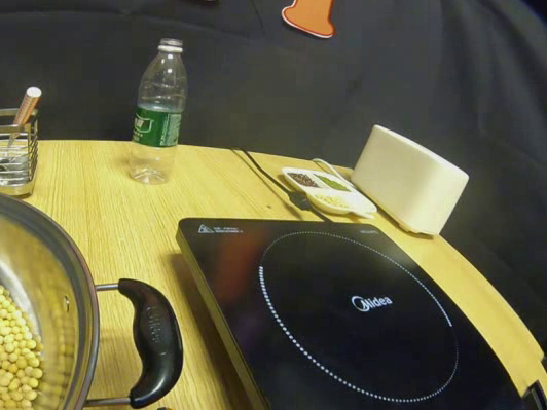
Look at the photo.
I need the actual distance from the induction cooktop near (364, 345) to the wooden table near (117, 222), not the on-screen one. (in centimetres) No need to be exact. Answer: approx. 28 cm
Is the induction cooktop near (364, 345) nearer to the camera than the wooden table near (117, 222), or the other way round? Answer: the induction cooktop
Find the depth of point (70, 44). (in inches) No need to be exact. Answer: approx. 19 in
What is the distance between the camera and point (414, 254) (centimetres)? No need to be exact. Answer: approx. 51 cm
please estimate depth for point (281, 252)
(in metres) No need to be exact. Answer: approx. 0.28 m
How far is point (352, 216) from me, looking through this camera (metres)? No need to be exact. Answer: approx. 0.55 m
